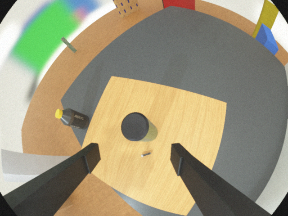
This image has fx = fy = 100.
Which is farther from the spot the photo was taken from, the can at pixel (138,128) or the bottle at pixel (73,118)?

The bottle

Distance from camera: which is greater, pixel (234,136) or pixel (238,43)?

Pixel (238,43)

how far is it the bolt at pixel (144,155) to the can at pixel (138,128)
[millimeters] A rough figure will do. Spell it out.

One hundred forty-three millimetres

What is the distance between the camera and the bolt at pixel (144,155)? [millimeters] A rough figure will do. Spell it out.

Two hundred seventy-five millimetres

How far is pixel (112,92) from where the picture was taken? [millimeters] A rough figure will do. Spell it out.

Three hundred eighty-one millimetres

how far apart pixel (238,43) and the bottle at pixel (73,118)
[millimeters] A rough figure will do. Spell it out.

Eight hundred forty-two millimetres

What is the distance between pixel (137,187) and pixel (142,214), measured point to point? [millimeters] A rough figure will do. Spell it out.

One hundred eighteen millimetres

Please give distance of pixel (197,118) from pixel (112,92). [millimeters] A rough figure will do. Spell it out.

Three hundred ten millimetres

